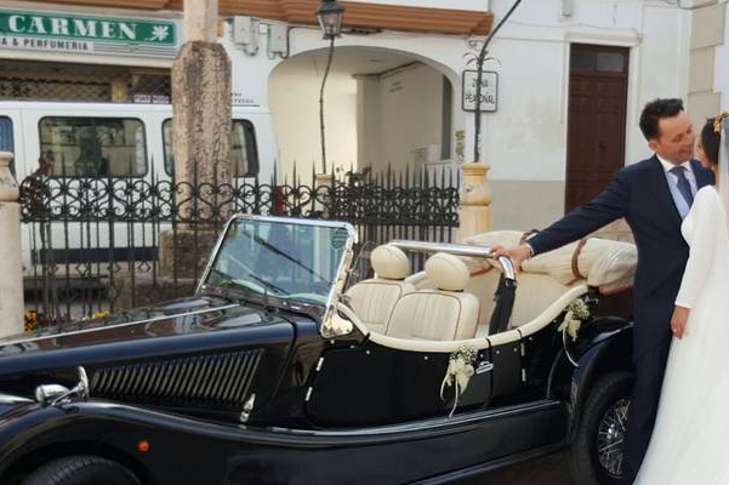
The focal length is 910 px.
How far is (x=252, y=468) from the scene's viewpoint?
331cm

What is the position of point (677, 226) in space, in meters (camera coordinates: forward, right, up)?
(3.99, 1.39, 0.07)

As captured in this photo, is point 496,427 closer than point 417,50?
Yes

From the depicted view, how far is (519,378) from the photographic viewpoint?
14.2 feet

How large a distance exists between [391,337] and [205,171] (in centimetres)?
387

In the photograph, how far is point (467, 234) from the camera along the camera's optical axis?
7768 millimetres

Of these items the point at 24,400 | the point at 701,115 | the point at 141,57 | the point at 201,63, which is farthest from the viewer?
the point at 701,115

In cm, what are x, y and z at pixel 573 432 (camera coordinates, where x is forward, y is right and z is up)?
(433, 101, -92)

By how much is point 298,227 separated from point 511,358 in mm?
1182

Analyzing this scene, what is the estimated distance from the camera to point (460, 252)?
14.5 ft

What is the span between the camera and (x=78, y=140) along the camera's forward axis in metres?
11.2

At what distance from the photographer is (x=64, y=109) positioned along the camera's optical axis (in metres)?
11.1

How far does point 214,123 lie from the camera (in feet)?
24.1

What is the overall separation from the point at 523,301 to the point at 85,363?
254cm

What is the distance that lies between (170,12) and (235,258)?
11.3 meters

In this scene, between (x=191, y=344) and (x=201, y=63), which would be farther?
(x=201, y=63)

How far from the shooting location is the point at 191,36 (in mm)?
7416

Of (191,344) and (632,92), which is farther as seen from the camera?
(632,92)

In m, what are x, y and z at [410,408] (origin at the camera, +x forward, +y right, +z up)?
(3.92, 0.20, -0.72)

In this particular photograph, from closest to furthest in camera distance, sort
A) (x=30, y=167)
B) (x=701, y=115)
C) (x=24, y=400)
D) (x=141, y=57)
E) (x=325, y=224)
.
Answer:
(x=24, y=400) → (x=325, y=224) → (x=30, y=167) → (x=141, y=57) → (x=701, y=115)

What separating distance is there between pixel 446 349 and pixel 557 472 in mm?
1366

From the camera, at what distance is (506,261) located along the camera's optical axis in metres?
4.23

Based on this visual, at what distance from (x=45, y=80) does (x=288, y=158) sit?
7.15m
